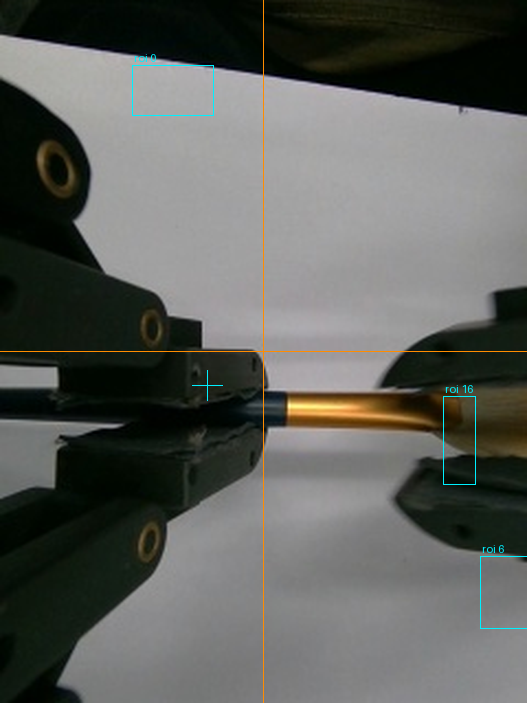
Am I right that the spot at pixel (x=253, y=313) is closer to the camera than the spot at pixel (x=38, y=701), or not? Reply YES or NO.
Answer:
NO
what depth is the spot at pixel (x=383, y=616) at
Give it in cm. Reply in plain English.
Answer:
I'd estimate 14.2 centimetres.
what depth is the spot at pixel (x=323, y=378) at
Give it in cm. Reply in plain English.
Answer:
Approximately 14.4 centimetres.
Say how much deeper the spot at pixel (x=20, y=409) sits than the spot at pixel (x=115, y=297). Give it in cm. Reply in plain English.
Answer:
2.8 centimetres.
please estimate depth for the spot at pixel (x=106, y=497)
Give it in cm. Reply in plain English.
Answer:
Roughly 7.2 centimetres from the viewpoint.
